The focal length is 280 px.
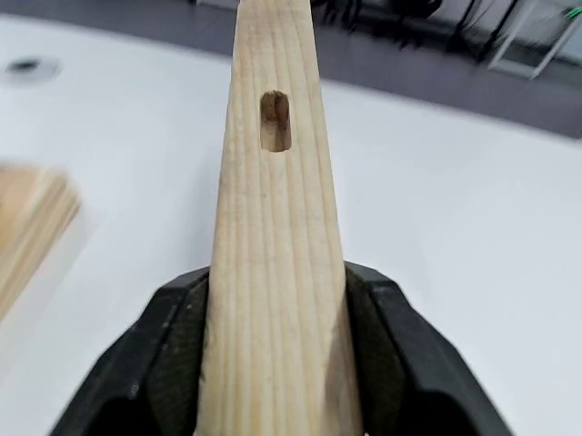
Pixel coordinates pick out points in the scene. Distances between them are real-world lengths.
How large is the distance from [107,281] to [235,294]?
0.115 meters

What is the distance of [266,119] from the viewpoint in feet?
0.371

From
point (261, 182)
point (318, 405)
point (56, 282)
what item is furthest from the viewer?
point (56, 282)

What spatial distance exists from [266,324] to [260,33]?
0.124 metres

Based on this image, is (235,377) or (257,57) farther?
(257,57)

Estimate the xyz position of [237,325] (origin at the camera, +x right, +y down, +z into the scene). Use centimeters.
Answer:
(-1.3, 2.3, 7.3)

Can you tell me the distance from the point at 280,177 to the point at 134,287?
113 millimetres

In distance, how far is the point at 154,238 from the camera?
0.173 m

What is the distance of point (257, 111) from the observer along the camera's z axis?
105 mm

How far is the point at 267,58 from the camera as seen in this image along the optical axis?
0.379 feet

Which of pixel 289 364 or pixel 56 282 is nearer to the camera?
pixel 289 364

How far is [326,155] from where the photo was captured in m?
0.097

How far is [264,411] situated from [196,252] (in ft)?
0.413

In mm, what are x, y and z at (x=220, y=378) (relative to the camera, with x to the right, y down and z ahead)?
(-17, 34, 68)

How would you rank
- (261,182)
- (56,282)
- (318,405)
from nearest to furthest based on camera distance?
(318,405) < (261,182) < (56,282)

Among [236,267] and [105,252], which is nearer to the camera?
[236,267]

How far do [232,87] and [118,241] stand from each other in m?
0.117

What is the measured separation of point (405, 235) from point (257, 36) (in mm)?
154

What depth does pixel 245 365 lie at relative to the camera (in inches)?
2.70

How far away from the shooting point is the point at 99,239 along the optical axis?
167 mm

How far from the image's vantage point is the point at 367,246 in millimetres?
194

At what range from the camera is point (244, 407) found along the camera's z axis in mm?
65

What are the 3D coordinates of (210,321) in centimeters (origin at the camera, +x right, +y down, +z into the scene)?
(-2.1, 2.2, 7.4)
